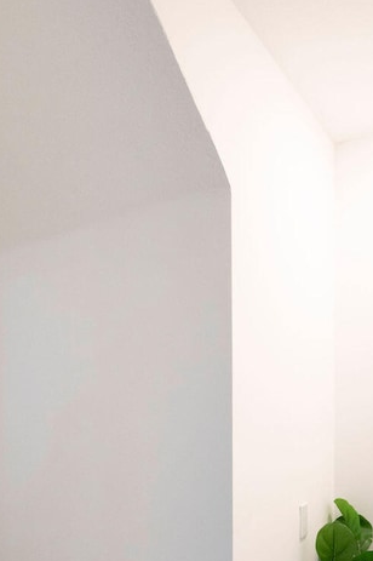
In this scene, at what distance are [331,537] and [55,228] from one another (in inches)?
53.6

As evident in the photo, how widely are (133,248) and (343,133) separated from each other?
1.12 meters

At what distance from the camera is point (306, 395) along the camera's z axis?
186 centimetres

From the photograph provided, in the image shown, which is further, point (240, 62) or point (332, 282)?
point (332, 282)

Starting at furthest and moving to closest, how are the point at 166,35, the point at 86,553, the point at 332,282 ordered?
the point at 332,282, the point at 86,553, the point at 166,35

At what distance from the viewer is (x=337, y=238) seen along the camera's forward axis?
7.38ft

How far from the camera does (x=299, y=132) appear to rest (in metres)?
1.99

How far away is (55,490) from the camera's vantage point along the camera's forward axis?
1.63 m

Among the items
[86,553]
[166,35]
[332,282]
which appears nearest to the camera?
[166,35]

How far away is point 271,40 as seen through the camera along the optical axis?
1.78 meters

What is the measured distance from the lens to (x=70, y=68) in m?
1.39

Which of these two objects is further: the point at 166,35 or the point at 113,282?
the point at 113,282

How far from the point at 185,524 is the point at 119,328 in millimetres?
576

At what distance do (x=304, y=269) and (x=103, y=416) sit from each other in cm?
85

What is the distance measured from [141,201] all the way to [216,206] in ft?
0.77

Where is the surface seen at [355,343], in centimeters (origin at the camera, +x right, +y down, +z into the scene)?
(66, 25, 213)

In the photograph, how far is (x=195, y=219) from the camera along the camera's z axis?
149 centimetres

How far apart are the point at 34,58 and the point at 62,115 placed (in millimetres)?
139

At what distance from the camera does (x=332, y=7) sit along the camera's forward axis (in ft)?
5.40

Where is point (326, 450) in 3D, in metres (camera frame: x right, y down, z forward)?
(0.53, 0.65, 2.01)

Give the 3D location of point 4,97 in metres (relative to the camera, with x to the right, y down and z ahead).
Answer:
(-0.47, -0.45, 1.51)

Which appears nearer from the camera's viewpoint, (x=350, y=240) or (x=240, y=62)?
(x=240, y=62)

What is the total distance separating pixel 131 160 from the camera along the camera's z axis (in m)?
1.49
